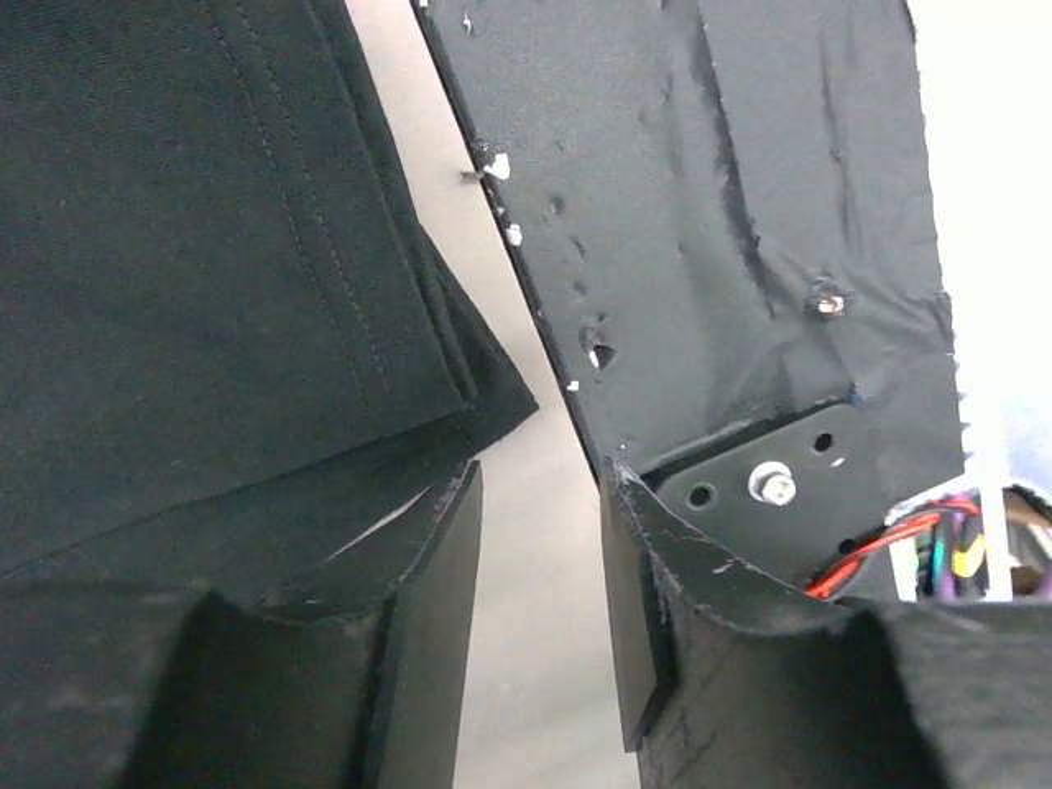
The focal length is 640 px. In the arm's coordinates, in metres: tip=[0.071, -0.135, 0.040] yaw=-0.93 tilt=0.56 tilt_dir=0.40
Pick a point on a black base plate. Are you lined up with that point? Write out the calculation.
Black base plate: at (740, 214)
Going straight down, the gripper lands at: (523, 426)
Gap right in the image ≈ 0.057 m
Gap up in the image ≈ 0.056 m
Image right, in the arm's axes = (cos(yaw), sin(yaw)) = (cos(-0.93), sin(-0.93)) = (0.598, -0.802)
Image up, in the arm's axes = (-sin(yaw), cos(yaw)) = (0.802, 0.598)
Move = gap right × image right + gap up × image up = 0.057 × (0.598, -0.802) + 0.056 × (0.802, 0.598) = (0.079, -0.012) m
Target = tip + move = (0.071, -0.135) + (0.079, -0.012) = (0.150, -0.147) m
Distance to move = √(0.079² + (-0.012)²) = 0.080 m
Lined up (within 0.02 m)? 0.080 ≥ 0.02, so no
